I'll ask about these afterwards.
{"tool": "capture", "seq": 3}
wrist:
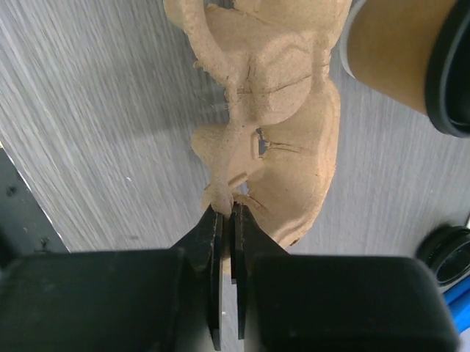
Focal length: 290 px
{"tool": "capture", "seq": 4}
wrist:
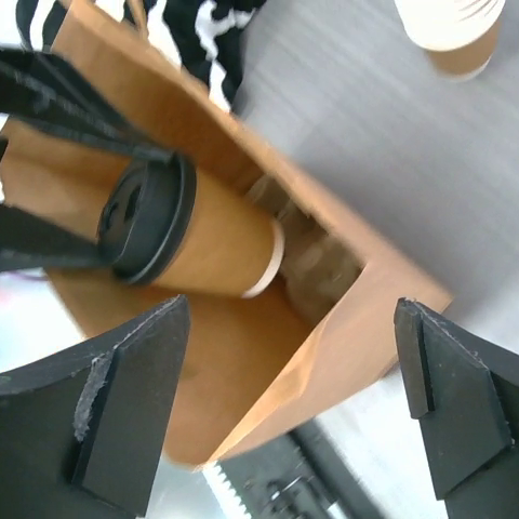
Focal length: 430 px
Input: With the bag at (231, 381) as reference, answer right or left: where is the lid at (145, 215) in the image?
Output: Left.
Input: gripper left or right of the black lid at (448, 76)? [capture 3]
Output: Left.
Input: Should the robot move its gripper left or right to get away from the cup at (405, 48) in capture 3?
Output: Left.
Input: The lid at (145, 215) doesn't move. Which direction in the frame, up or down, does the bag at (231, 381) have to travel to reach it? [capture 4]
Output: Up.
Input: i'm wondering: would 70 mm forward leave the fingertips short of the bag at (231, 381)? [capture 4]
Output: No.
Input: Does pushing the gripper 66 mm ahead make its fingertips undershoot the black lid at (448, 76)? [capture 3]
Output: No.
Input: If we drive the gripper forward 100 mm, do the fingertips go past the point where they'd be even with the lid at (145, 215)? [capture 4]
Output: Yes.
